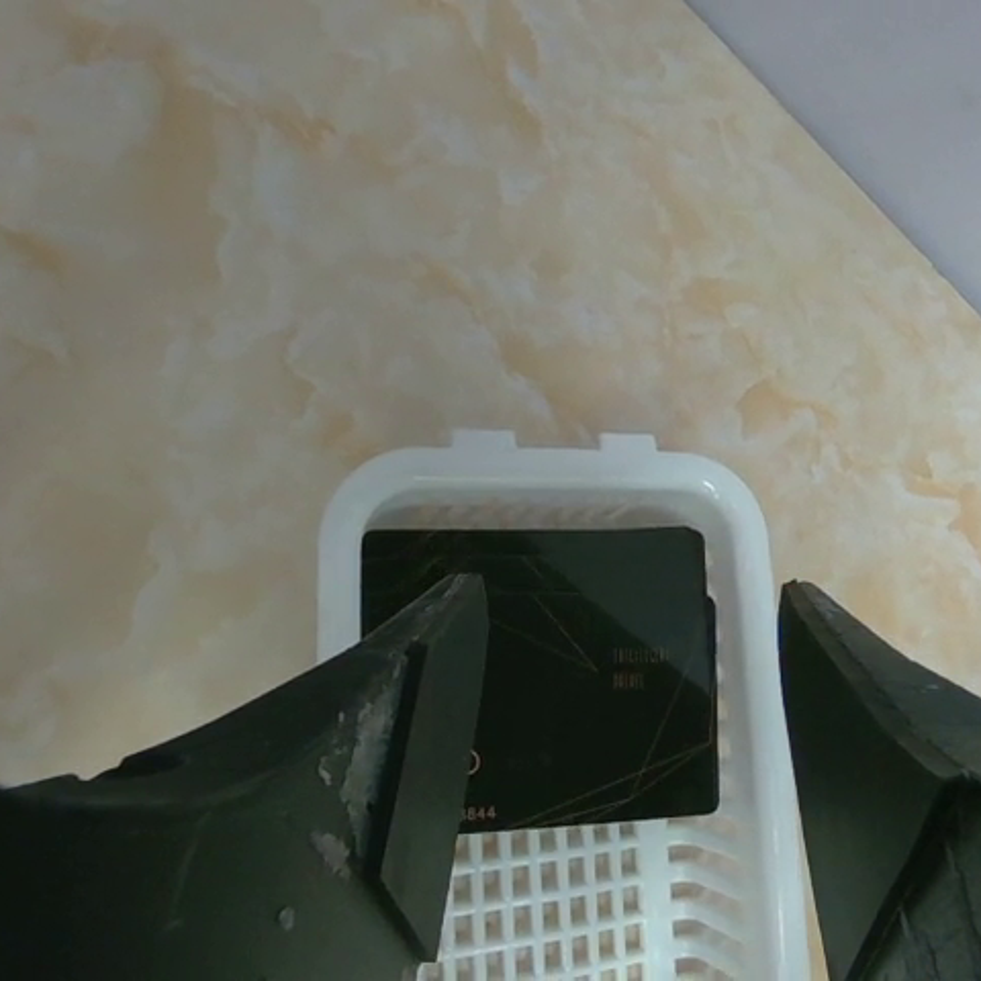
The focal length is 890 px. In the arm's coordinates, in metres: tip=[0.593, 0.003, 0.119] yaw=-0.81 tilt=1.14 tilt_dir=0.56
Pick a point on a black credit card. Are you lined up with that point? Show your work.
Black credit card: pixel (595, 746)
Going straight down, the gripper lands at: (514, 630)
Gap right in the image: about 0.020 m
Gap up in the image: about -0.027 m
Image right, in the arm's axes = (cos(yaw), sin(yaw)) = (cos(-0.81), sin(-0.81)) = (0.689, -0.724)
Image up, in the arm's axes = (-sin(yaw), cos(yaw)) = (0.724, 0.689)
Move = gap right * image right + gap up * image up = 0.020 * (0.689, -0.724) + (-0.027) * (0.724, 0.689) = (-0.006, -0.033) m
Goal = tip + move = (0.593, 0.003) + (-0.006, -0.033) = (0.587, -0.030) m
Length of the move = sqrt((-0.006)^2 + (-0.033)^2) = 0.034 m
Lined up (within 0.02 m)? 0.034 >= 0.02, so no
